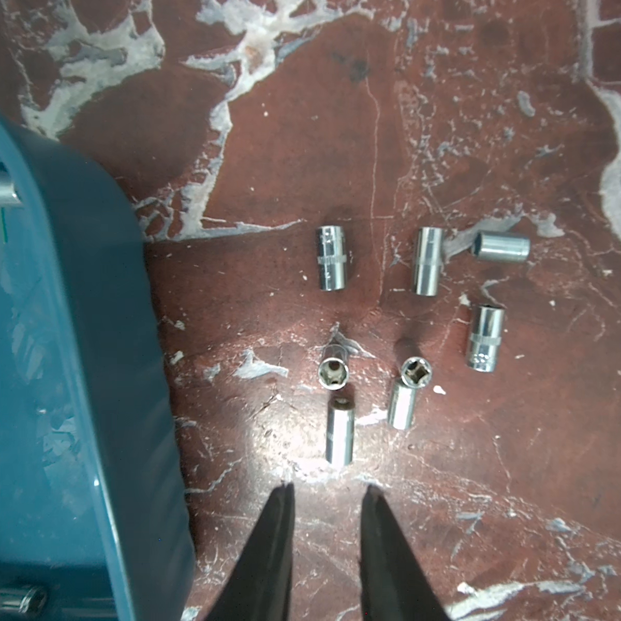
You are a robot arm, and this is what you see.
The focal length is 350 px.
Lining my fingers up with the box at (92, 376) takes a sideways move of 6.9 cm to the left.
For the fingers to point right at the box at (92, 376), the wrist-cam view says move up.
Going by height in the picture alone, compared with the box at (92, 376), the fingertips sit lower.
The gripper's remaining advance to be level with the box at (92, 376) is 2.0 cm.
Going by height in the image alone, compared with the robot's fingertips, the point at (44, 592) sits lower.
